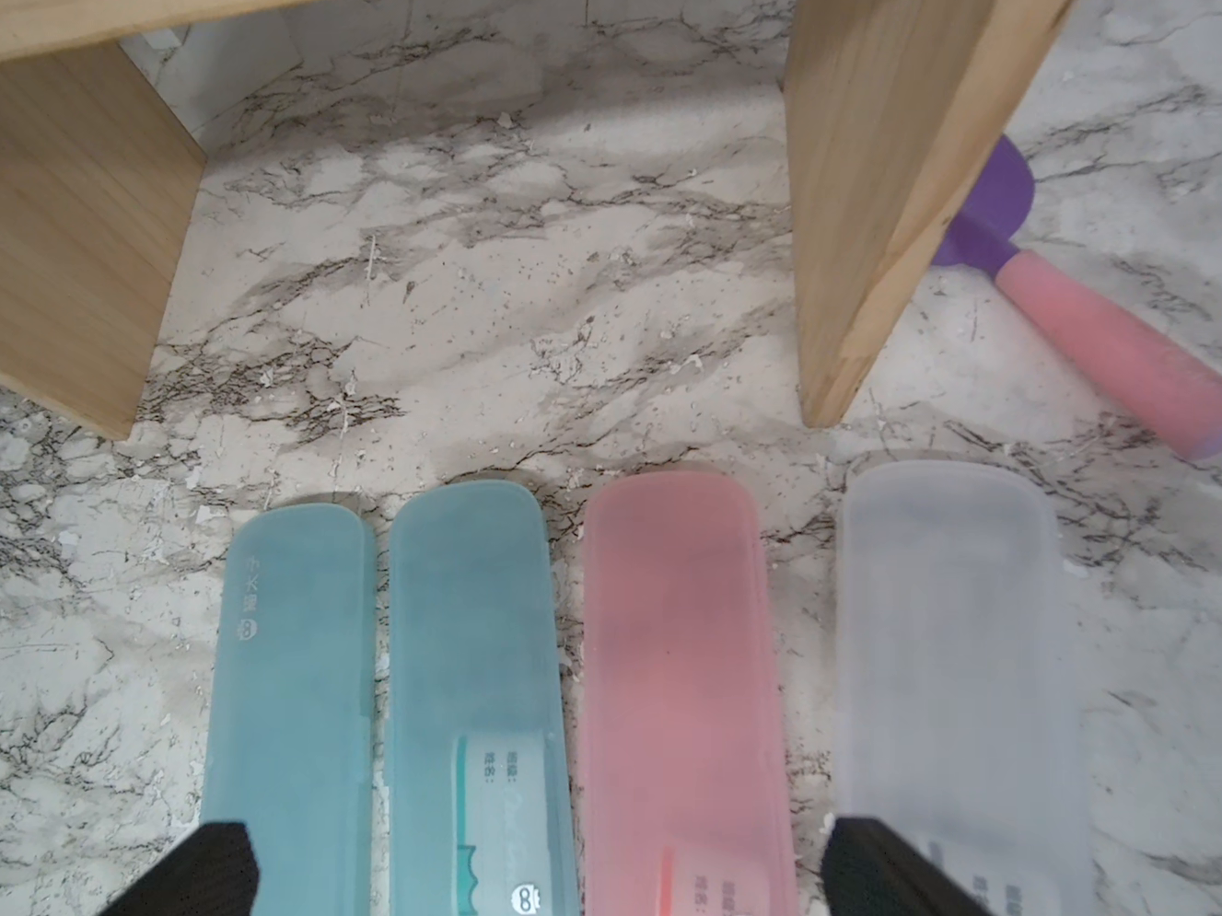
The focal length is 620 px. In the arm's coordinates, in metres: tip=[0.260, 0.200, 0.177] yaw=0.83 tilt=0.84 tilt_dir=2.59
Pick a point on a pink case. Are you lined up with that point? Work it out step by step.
Pink case: pixel (691, 911)
Where the gripper would land if it went straight down: (609, 800)
Offset right in the picture ≈ 0.029 m
Offset up in the picture ≈ -0.033 m
Picture right, in the arm's axes = (cos(yaw), sin(yaw)) = (cos(0.83), sin(0.83)) = (0.675, 0.738)
Picture up, in the arm's axes = (-sin(yaw), cos(yaw)) = (-0.738, 0.675)
Move = offset right × picture right + offset up × picture up = 0.029 × (0.675, 0.738) + (-0.033) × (-0.738, 0.675) = (0.044, -0.001) m
Target = tip + move = (0.260, 0.200) + (0.044, -0.001) = (0.304, 0.199) m
Length of the move = √(0.044² + (-0.001)²) = 0.044 m
Lined up (within 0.02 m)? 0.044 ≥ 0.02, so no
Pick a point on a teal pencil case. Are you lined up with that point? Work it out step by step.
Teal pencil case: pixel (291, 712)
Where the gripper would land if it went straight down: (609, 800)
Offset right in the picture ≈ -0.142 m
Offset up in the picture ≈ 0.033 m
Picture right, in the arm's axes = (cos(yaw), sin(yaw)) = (cos(0.83), sin(0.83)) = (0.675, 0.738)
Picture up, in the arm's axes = (-sin(yaw), cos(yaw)) = (-0.738, 0.675)
Move = offset right × picture right + offset up × picture up = -0.142 × (0.675, 0.738) + 0.033 × (-0.738, 0.675) = (-0.120, -0.083) m
Target = tip + move = (0.260, 0.200) + (-0.120, -0.083) = (0.140, 0.117) m
Length of the move = √((-0.120)² + (-0.083)²) = 0.146 m
Lined up (within 0.02 m)? 0.146 ≥ 0.02, so no
